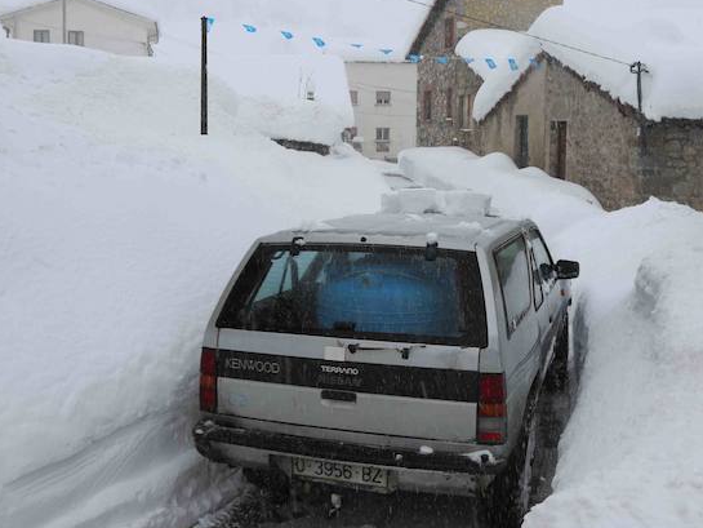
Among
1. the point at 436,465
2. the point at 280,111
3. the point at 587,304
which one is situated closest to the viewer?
the point at 436,465

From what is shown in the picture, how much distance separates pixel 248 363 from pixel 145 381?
96 centimetres

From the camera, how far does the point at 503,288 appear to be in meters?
3.77

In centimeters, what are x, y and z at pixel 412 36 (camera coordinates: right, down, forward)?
(241, -898, 2790)

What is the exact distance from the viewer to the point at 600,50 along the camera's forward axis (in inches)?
540

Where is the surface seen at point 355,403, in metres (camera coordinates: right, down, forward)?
(0.02, 0.67, 3.52)

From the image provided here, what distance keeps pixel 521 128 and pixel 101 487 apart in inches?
674

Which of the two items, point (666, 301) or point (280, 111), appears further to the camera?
point (280, 111)

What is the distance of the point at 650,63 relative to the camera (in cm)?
1224

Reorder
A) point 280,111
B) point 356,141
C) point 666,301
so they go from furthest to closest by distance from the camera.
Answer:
point 356,141 > point 280,111 > point 666,301

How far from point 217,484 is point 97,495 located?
2.55 feet

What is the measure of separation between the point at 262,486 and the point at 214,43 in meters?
48.0

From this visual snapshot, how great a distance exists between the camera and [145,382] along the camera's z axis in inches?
171

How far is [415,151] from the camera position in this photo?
82.7ft

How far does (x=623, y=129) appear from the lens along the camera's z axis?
13078mm

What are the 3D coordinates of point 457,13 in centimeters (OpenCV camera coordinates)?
(347, -820, 2302)

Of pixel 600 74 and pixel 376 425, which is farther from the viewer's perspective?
pixel 600 74

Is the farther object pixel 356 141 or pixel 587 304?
pixel 356 141

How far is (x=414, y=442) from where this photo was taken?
3.46 meters

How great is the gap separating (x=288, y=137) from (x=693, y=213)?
497 inches

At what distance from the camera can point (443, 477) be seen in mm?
3459

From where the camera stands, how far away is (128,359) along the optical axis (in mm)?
4384

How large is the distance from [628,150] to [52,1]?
88.9ft
